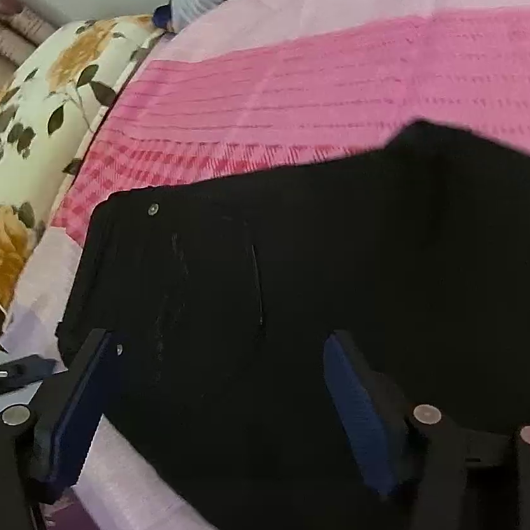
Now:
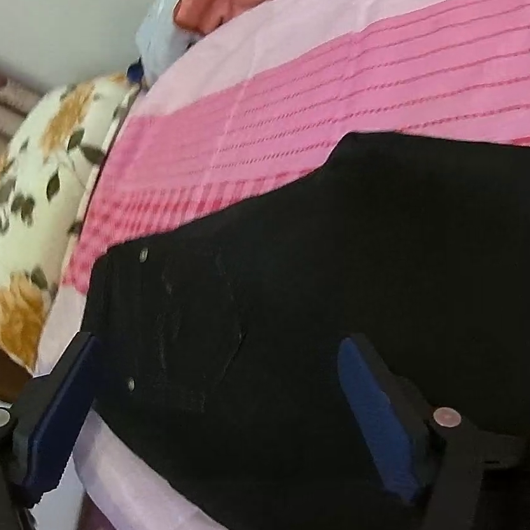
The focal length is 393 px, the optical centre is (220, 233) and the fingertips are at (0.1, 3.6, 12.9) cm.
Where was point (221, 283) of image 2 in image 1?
[242, 256]
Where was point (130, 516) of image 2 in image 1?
[107, 502]
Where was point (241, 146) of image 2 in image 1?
[276, 109]
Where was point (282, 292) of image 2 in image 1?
[316, 281]
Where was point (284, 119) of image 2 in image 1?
[330, 90]
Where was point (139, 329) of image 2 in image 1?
[137, 292]
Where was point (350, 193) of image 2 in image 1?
[408, 185]
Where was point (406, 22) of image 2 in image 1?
[479, 18]
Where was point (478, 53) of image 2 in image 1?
out of view
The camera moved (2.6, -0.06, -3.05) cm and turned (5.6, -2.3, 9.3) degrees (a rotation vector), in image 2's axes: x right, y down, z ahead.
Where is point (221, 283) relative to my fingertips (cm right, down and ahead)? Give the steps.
Same point in image 1: (242, 256)
Lens distortion: small
With the camera's turn undone = (242, 256) rotated by (-5.6, 2.3, -9.3) degrees = (265, 290)
Disparity in x = 265 - 221 = 44 px
Pixels from centre = 265 - 220 = 45 px
Depth = (focal length × move right - pixels from centre × move ahead) / disparity = (393 × 2.6 - 45 × (-3.05)) / 44 = (1021.8 - (-137.25)) / 44 = 1159.05 / 44 = 26.3 cm
Right of the camera = (x - centre x) × depth / focal length = (221 - 220) × 26.3 / 393 = 0.1 cm
Down from the camera = (y - centre y) × depth / focal length = (283 - 233) × 26.3 / 393 = 3.3 cm
From the fingertips = (right, down, depth) - fingertips = (0.1, 3.3, 26.3) - (0.1, 3.6, 12.9) = (0.0, -0.3, 13.4) cm
If I closed now, would that point be between the fingertips? no
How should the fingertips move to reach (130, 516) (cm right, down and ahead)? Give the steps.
Same point in image 1: (107, 502)
Lens distortion: too large to triangulate
Estimated depth ≈ 22.8 cm
Right of the camera ≈ -6.6 cm
Down from the camera ≈ 20.8 cm
From the fingertips = (right, down, depth) - fingertips = (-6.6, 20.8, 22.8) - (0.1, 3.6, 12.9) = (-6.7, 17.2, 9.9) cm
If I closed now, would that point be between the fingertips? no
